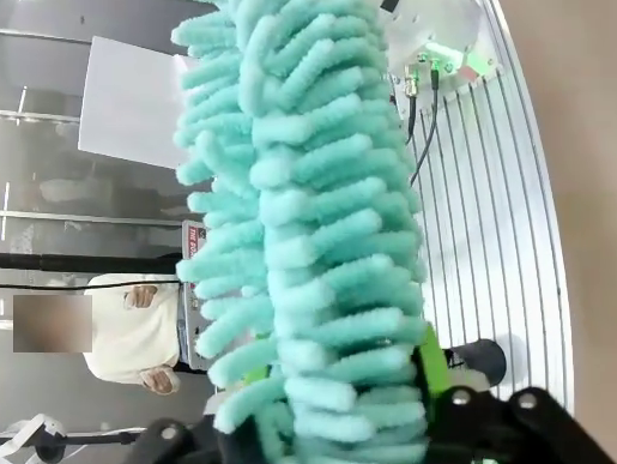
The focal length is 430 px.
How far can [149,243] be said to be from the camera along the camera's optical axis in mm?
2464

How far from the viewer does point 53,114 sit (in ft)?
7.842

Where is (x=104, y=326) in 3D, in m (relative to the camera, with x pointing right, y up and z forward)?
(-0.776, -0.361, 1.490)

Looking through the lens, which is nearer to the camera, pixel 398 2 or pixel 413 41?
pixel 398 2

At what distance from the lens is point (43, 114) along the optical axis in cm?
236.0

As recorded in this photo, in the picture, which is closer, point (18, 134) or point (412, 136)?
point (412, 136)

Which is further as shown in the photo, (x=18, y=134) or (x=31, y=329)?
(x=18, y=134)

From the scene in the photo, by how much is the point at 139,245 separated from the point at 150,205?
272mm

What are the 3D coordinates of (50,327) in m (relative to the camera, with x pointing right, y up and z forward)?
(-0.902, -0.337, 1.295)

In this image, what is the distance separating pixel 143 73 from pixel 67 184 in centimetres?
182.2

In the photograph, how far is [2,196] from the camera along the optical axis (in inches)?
84.96

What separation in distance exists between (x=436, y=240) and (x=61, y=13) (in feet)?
10.340

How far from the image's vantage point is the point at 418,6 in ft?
1.917

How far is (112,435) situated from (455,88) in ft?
3.925

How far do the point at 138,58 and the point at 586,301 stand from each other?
3.384 ft

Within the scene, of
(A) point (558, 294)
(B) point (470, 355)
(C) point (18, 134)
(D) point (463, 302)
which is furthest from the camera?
(C) point (18, 134)

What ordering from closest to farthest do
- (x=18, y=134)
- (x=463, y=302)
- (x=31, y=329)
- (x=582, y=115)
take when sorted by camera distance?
(x=582, y=115) < (x=463, y=302) < (x=31, y=329) < (x=18, y=134)

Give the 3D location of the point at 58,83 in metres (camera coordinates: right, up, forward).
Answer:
(-1.711, 0.985, 2.456)

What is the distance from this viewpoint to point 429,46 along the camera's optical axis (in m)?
0.632

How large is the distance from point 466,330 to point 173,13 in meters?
3.165

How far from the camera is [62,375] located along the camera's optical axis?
199.9 centimetres

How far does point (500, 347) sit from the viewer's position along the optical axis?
59.9 cm

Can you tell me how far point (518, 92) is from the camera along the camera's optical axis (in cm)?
58.6
